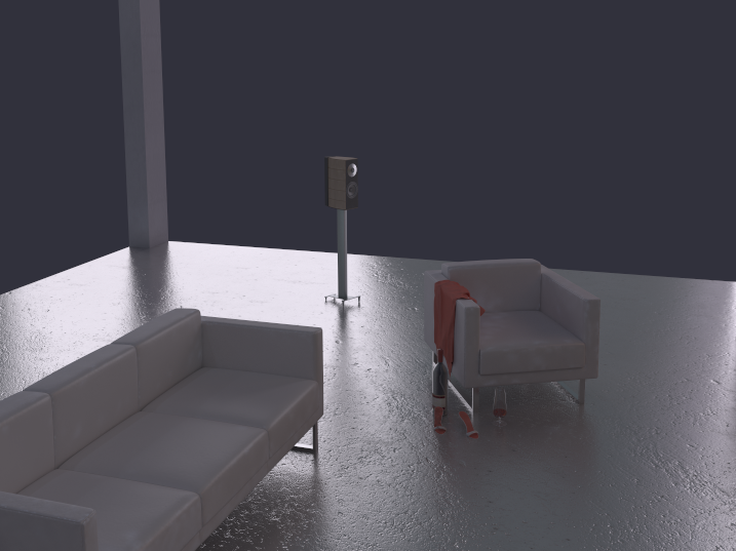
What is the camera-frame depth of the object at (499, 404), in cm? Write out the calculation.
Opposite edges: (499, 387), (499, 424)
Actual size across the view ≈ 23.8 cm
Size in pixels = 424 − 387 = 37 px
Focal length ≈ 910 px
Distance from the camera = focal length × actual size ÷ size in pixels = 910 × 23.8 ÷ 37 = 585.4 cm
